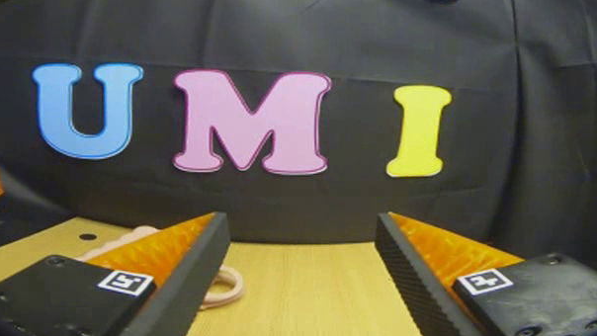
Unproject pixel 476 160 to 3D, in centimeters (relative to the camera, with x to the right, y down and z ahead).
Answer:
(54.5, -0.1, 79.7)

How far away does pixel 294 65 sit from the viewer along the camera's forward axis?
657mm

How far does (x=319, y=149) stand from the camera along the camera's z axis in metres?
0.73

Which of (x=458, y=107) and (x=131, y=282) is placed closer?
(x=131, y=282)

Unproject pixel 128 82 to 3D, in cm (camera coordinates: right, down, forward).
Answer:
(-41.9, -21.8, 61.7)

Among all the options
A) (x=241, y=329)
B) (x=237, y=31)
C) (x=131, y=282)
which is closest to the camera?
(x=131, y=282)

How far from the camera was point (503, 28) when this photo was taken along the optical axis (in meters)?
0.67

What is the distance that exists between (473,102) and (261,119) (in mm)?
603

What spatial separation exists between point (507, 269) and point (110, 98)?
80.2 cm

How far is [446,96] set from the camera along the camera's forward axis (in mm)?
722

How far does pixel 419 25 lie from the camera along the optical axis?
65.4 cm

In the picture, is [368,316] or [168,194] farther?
[168,194]

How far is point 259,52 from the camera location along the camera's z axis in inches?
25.13

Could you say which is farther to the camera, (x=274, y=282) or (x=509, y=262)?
(x=274, y=282)

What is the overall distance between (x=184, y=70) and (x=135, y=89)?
0.458 feet

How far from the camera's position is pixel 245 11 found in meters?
0.60

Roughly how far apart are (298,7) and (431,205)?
2.364 feet

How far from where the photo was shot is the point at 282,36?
0.63 m

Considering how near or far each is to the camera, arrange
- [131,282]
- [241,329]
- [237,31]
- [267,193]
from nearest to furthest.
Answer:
1. [131,282]
2. [241,329]
3. [237,31]
4. [267,193]

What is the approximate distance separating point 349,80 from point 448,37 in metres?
0.34

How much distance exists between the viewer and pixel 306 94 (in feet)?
2.22

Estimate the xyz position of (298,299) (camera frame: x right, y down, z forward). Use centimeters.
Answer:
(0.1, 35.5, 62.8)

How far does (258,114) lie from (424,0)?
570mm
